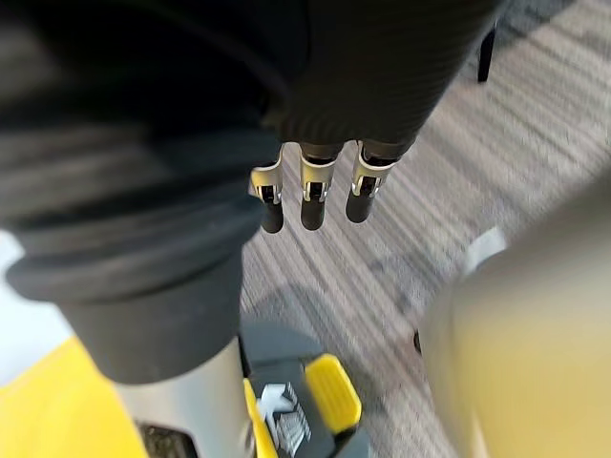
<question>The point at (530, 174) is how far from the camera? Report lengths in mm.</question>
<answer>roughly 513 mm</answer>
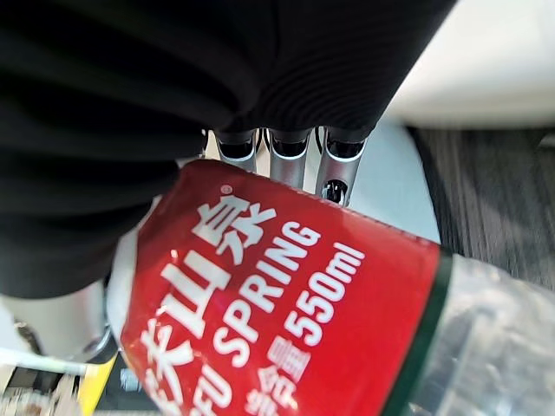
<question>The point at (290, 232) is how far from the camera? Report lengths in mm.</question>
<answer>roughly 76 mm</answer>
